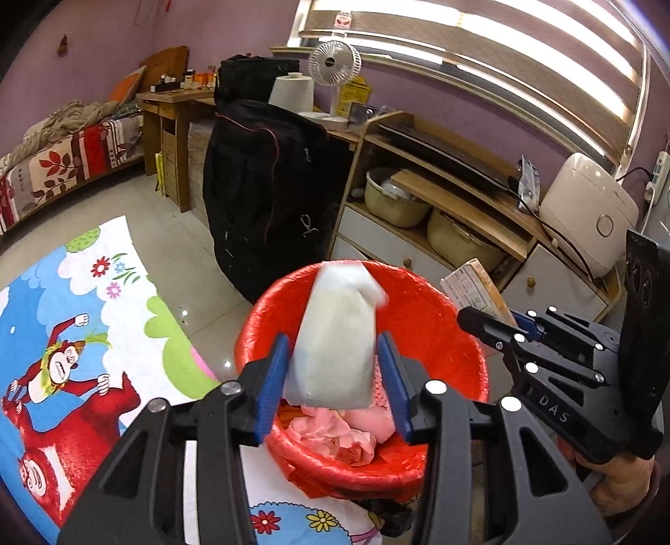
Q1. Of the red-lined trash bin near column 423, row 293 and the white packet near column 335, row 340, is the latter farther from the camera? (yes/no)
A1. no

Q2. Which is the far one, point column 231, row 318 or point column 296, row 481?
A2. point column 231, row 318

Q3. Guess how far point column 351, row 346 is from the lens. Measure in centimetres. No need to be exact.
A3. about 11 cm

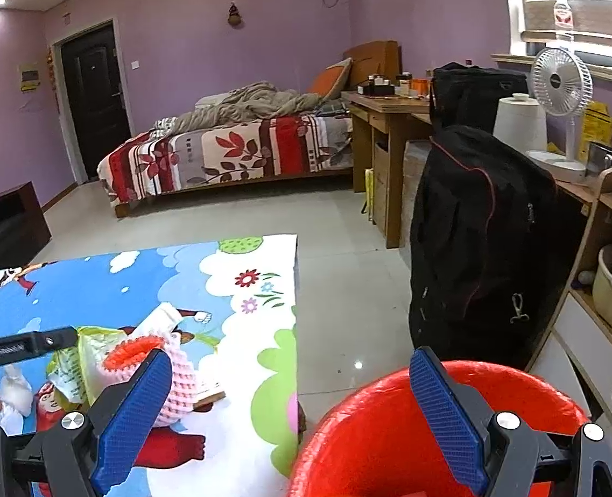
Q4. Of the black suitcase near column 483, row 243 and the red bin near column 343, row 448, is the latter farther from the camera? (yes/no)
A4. no

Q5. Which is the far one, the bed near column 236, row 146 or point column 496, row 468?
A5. the bed near column 236, row 146

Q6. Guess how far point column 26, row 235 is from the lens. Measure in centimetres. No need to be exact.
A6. about 184 cm

